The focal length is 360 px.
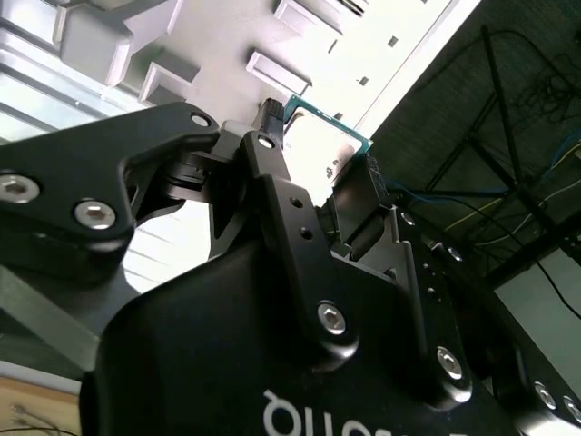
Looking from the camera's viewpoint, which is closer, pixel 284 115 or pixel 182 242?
pixel 284 115

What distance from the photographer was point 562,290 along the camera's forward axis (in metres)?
1.113

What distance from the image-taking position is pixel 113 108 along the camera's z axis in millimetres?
344

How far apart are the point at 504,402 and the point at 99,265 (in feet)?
0.330

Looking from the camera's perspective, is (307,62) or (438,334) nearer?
(438,334)

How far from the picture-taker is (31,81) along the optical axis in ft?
1.073

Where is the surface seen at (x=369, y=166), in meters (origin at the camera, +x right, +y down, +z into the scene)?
(0.034, -0.021, 0.149)

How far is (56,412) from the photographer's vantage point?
972 mm

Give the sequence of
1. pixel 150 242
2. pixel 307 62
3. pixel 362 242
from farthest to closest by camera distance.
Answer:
pixel 150 242, pixel 307 62, pixel 362 242

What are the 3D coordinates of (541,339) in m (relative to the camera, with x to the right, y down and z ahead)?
(0.817, 0.396, 1.148)

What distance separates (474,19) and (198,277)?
127.1 centimetres

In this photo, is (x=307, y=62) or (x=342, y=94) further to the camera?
(x=342, y=94)

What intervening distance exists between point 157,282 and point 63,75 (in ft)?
0.907

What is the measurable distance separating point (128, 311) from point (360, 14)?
10.96 inches

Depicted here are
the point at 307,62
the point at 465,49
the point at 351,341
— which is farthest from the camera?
the point at 465,49

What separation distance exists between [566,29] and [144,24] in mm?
1321

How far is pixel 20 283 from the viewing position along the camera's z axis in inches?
2.37

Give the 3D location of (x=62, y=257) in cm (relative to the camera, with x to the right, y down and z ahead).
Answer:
(-3.9, 0.7, 6.1)

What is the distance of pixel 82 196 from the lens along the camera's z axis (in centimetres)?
6.6

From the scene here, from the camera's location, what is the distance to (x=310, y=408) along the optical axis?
0.060 metres

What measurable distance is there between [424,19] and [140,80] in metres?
0.252

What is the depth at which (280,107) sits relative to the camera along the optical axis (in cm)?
14.4

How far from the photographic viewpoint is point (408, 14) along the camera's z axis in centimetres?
29.6
